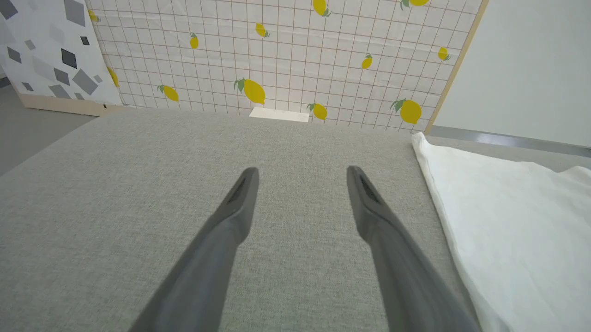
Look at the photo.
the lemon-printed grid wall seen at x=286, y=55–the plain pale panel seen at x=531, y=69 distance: 974 millimetres
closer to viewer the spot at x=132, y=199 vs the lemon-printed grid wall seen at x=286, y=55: the spot at x=132, y=199
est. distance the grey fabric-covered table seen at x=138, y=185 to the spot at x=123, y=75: 888 millimetres
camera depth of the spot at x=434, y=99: 796 millimetres
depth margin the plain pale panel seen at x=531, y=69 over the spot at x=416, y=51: 135 millimetres
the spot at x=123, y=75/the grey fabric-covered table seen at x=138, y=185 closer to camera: the grey fabric-covered table seen at x=138, y=185
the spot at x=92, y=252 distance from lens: 165 millimetres
